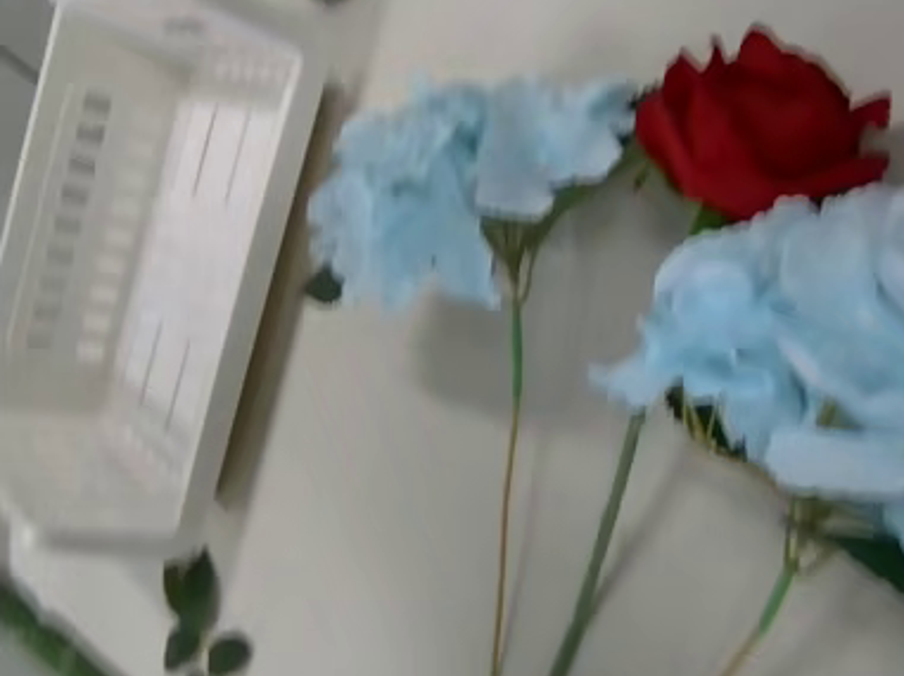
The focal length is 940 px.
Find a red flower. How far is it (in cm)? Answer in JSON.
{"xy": [760, 124], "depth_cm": 30.7}
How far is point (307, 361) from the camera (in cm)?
60.0
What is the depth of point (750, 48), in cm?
31.5
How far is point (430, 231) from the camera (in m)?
0.37
